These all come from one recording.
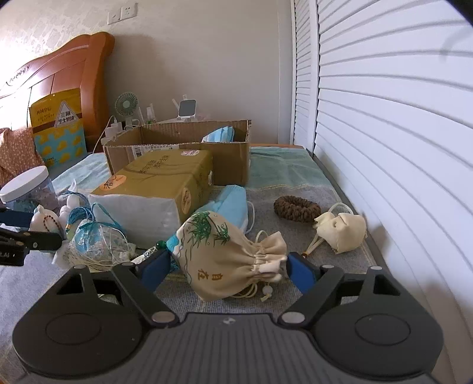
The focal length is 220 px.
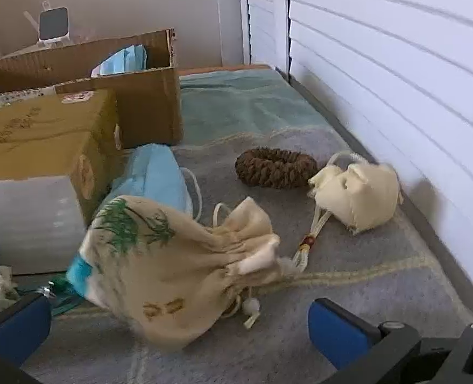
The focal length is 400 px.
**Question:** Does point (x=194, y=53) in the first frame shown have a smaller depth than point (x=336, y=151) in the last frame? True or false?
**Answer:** False.

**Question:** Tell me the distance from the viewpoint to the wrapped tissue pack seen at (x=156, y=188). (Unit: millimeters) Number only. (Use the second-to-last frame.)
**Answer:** 177

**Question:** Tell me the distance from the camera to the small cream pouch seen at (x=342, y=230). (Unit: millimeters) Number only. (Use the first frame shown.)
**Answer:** 166

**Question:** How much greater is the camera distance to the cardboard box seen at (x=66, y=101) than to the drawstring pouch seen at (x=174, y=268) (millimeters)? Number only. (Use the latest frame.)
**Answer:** 92

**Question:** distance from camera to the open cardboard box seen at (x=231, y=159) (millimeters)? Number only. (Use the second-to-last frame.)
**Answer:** 282

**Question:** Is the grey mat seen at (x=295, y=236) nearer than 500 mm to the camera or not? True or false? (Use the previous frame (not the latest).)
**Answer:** True.

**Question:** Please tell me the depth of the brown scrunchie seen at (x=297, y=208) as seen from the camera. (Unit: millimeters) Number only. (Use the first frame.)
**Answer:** 203

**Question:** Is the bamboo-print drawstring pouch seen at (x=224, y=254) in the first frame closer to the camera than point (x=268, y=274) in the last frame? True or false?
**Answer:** True.

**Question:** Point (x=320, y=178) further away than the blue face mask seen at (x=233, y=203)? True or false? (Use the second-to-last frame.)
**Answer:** True.

